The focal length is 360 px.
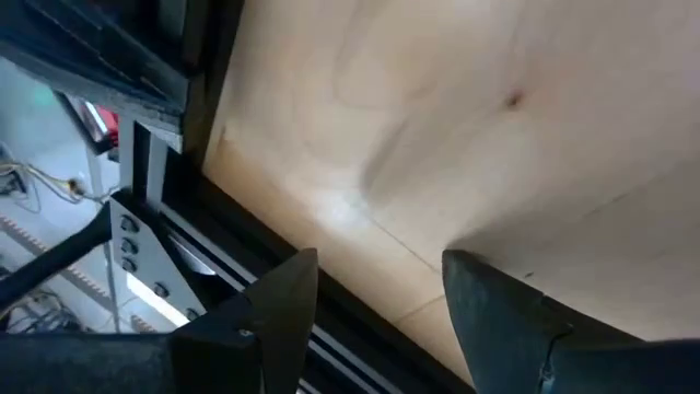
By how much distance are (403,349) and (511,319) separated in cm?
8.0

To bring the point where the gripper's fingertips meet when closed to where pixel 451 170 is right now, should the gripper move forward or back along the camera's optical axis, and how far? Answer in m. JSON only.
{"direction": "back", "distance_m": 0.019}

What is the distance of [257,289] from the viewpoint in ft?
0.244

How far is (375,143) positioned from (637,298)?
0.076 m

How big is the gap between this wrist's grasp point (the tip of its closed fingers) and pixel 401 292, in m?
0.024

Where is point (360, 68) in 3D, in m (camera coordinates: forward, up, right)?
(0.086, 0.032, 0.002)

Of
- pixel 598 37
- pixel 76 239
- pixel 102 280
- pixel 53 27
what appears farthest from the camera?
pixel 102 280

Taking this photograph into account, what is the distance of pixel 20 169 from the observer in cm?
257.9

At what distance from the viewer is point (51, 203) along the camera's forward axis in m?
2.617

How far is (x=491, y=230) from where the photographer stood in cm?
9.5

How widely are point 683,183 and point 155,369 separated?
0.306 feet

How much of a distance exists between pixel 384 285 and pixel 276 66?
8.2 centimetres

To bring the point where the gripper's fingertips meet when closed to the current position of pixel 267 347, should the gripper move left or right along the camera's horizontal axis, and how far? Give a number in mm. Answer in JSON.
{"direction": "left", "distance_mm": 24}

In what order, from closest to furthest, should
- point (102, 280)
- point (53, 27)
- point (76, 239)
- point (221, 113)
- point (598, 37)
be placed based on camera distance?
point (598, 37) → point (53, 27) → point (221, 113) → point (76, 239) → point (102, 280)

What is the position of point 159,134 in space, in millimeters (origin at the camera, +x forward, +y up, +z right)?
(93, 18, -51)

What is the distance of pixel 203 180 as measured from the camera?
14.0cm

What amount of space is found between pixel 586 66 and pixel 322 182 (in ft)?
0.247

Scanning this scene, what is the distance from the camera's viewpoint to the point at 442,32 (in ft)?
0.241

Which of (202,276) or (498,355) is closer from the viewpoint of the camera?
(498,355)

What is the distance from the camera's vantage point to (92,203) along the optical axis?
2377 millimetres

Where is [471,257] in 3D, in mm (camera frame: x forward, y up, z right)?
(98, -16, 33)

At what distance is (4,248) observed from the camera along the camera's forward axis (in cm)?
321.8

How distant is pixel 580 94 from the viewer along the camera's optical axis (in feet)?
0.225

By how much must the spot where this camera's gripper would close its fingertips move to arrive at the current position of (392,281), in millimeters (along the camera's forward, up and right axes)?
(17, -10, 4)

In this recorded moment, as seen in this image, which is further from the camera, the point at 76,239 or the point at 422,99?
the point at 76,239

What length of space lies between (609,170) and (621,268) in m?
0.028
